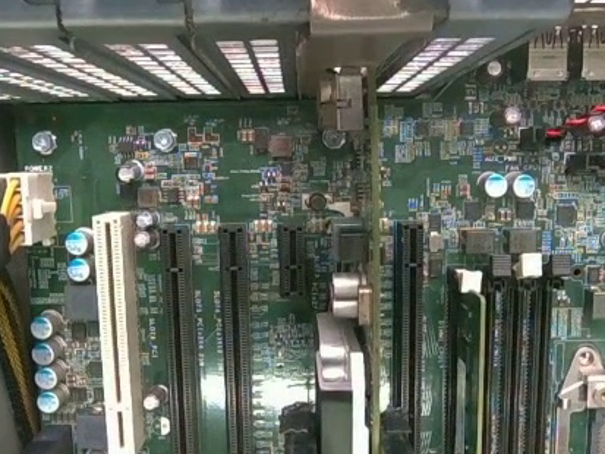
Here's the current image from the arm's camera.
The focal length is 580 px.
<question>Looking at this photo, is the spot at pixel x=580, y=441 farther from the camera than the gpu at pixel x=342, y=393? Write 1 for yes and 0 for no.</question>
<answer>1</answer>
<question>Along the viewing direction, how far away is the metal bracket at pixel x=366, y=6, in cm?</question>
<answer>9 centimetres.</answer>
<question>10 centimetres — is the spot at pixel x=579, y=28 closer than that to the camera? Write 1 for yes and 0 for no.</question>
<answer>0</answer>
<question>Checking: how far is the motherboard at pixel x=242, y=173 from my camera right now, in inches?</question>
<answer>8 inches.</answer>
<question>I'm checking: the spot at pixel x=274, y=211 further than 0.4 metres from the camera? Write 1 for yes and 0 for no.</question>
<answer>0</answer>
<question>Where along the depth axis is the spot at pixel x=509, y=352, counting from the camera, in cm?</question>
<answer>21 centimetres.</answer>
